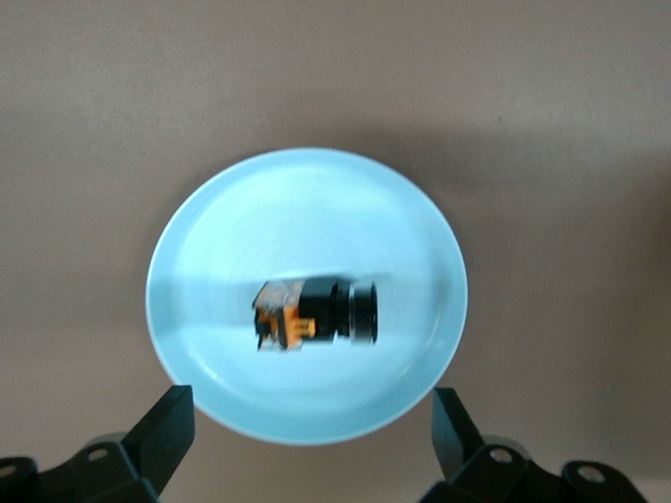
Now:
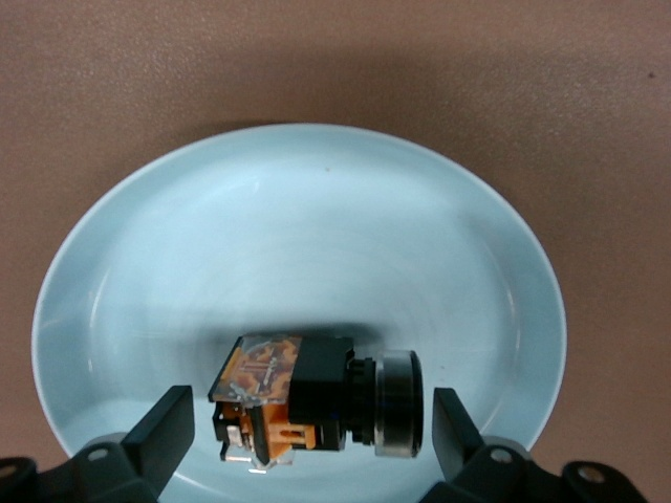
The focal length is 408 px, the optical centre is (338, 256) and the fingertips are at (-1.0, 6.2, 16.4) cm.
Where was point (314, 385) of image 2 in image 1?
[314, 299]
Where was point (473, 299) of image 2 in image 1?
[412, 256]
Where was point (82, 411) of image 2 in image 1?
[168, 329]
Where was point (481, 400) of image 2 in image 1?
[424, 323]
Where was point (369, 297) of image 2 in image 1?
[347, 255]
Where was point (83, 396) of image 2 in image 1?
[169, 321]
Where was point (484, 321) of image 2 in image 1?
[420, 270]
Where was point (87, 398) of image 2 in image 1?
[171, 322]
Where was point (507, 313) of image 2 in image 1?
[434, 266]
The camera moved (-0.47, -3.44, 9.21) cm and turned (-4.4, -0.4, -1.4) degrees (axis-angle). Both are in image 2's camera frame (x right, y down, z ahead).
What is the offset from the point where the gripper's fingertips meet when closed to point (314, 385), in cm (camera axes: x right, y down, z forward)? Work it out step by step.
Match in image 1: (314, 299)
Lens distortion: small
Corrected for the turn = (314, 299) rotated by (4.4, 0.4, 1.4) degrees = (316, 267)
Shift in y = 267 − 385 = -118 px
Pixels from centre = 267 − 256 = 11 px
Depth = (focal length × move down − pixels from centre × move ahead) ÷ shift = (408 × (-3.44) − 11 × 9.21) ÷ (-118) = (-1403.52 − 101.31) ÷ (-118) = -1504.83 ÷ (-118) = 12.8 cm
Right of the camera = (x − centre x) × depth ÷ focal length = (314 − 338) × 12.8 ÷ 408 = -0.8 cm
Down from the camera = (y − centre y) × depth ÷ focal length = (385 − 256) × 12.8 ÷ 408 = 4.0 cm
From the fingertips = (right, down, depth) − fingertips = (-0.8, 4.0, 12.8) − (-1.0, 6.2, 16.4) = (0.2, -2.2, -3.6) cm
Between the fingers? no
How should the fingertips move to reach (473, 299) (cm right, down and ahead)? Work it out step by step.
Match in image 1: (412, 256)
Lens distortion: small
Corrected for the turn = (412, 256) rotated by (4.4, 0.4, 1.4) degrees = (416, 226)
Shift in y = 226 − 299 = -73 px
Pixels from centre = 226 − 256 = -30 px
Depth = (focal length × move down − pixels from centre × move ahead) ÷ shift = (408 × (-3.44) − (-30) × 9.21) ÷ (-73) = (-1403.52 − (-276.3)) ÷ (-73) = -1127.22 ÷ (-73) = 15.4 cm
Right of the camera = (x − centre x) × depth ÷ focal length = (473 − 338) × 15.4 ÷ 408 = 5.1 cm
Down from the camera = (y − centre y) × depth ÷ focal length = (299 − 256) × 15.4 ÷ 408 = 1.6 cm
From the fingertips = (right, down, depth) − fingertips = (5.1, 1.6, 15.4) − (-1.0, 6.2, 16.4) = (6.1, -4.6, -1.0) cm
Between the fingers? no
